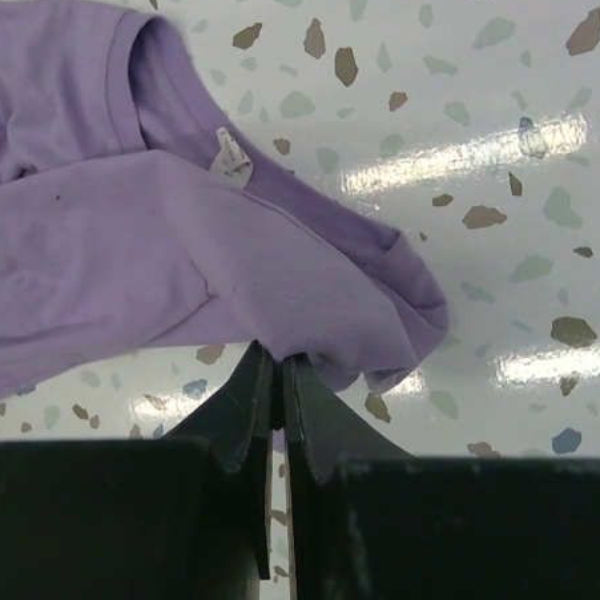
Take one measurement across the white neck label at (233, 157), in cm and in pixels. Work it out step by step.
Physical size: about 2.2 cm
Opposite edges: (216, 155), (252, 161)
Size in pixels = sqrt((252 - 216)^2 + (161 - 155)^2) = 36 px
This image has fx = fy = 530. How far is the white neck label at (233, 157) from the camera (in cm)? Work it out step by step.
Distance from the camera = focal length * physical size / size in pixels = 530 * 2.2 / 36 = 32.4 cm
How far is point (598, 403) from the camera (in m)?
0.26
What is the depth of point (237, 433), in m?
0.08
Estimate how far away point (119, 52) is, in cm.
30.5
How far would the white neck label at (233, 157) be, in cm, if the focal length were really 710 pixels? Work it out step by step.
Distance from the camera = focal length * physical size / size in pixels = 710 * 2.2 / 36 = 43.4 cm
